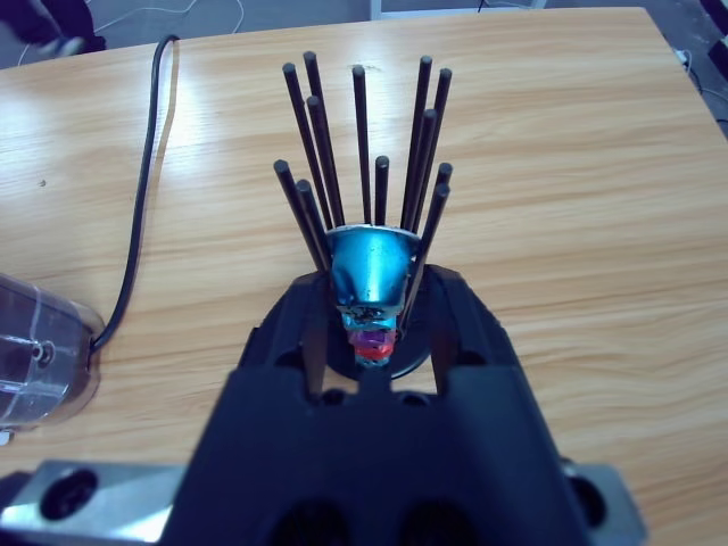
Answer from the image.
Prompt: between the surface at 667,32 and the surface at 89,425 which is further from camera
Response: The surface at 667,32

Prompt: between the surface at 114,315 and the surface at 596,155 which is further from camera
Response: The surface at 596,155

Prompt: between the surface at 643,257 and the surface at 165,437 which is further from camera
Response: The surface at 643,257

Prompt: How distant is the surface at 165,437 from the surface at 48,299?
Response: 126 mm

